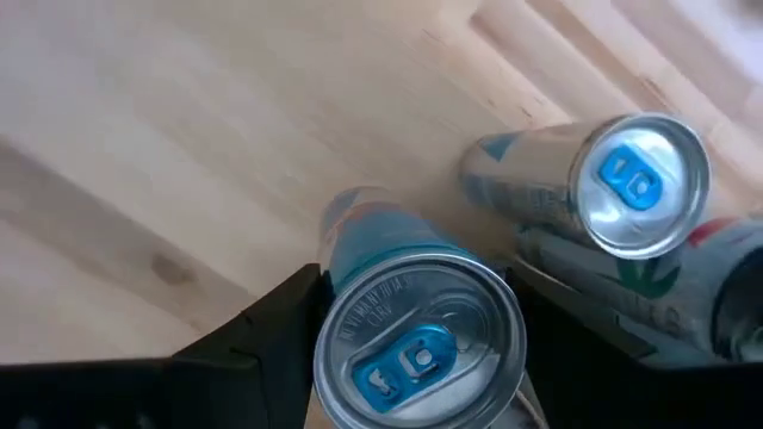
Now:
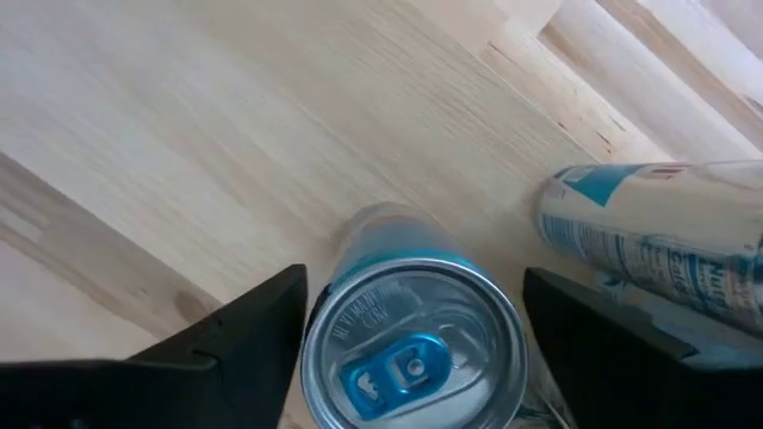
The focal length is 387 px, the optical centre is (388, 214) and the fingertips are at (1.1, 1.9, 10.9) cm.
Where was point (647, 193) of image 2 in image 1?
[527, 150]
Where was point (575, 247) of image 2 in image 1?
[485, 199]
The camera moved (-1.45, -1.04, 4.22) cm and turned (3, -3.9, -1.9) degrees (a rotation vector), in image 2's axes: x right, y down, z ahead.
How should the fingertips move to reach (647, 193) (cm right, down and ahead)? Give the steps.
In image 1: (527, 150)
Lens distortion: small
Without the rotation = (527, 150) rotated by (-3, 3.9, 1.9) degrees = (558, 174)
Parallax in x = 558 - 647 = -89 px
Pixels from centre = 558 - 388 = 170 px
Depth = (focal length × move right - pixels from centre × move ahead) / parallax = (387 × (-1.45) - 170 × 4.22) / (-89) = (-561.15 - 717.4) / (-89) = -1278.55 / (-89) = 14.4 cm
Right of the camera = (x - centre x) × depth / focal length = (647 - 388) × 14.4 / 387 = 9.6 cm
Down from the camera = (y - centre y) × depth / focal length = (193 - 214) × 14.4 / 387 = -0.8 cm
From the fingertips = (right, down, depth) - fingertips = (9.6, -0.8, 14.4) - (1.1, 1.9, 10.9) = (8.5, -2.7, 3.5) cm
Between the fingers? no
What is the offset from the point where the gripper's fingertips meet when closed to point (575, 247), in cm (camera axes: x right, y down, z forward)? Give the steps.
In image 1: (485, 199)
Lens distortion: small
Without the rotation = (485, 199) rotated by (-3, 3.9, 1.9) degrees = (514, 223)
Parallax in x = 514 - 575 = -61 px
Pixels from centre = 514 - 388 = 126 px
Depth = (focal length × move right - pixels from centre × move ahead) / parallax = (387 × (-1.45) - 126 × 4.22) / (-61) = (-561.15 - 531.72) / (-61) = -1092.87 / (-61) = 17.9 cm
Right of the camera = (x - centre x) × depth / focal length = (575 - 388) × 17.9 / 387 = 8.6 cm
Down from the camera = (y - centre y) × depth / focal length = (247 - 214) × 17.9 / 387 = 1.5 cm
From the fingertips = (right, down, depth) - fingertips = (8.6, 1.5, 17.9) - (1.1, 1.9, 10.9) = (7.5, -0.4, 7.0) cm
Between the fingers? no
